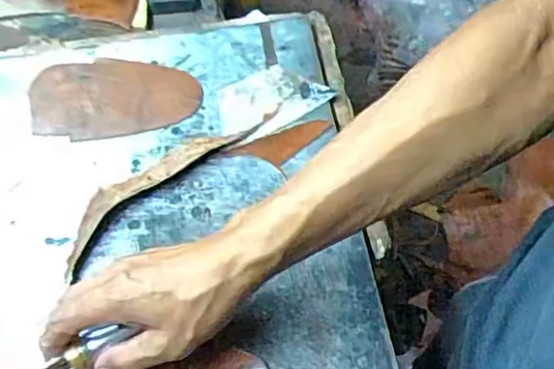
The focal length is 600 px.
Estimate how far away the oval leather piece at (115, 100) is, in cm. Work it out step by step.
Edge pixels: (29, 108), (201, 86)
Actual span ≈ 16.6 cm
Span in pixels = sqrt((201 - 29)^2 + (108 - 86)^2) = 173 px
Distance = focal length * actual span / span in pixels = 600 * 16.6 / 173 = 57.6 cm
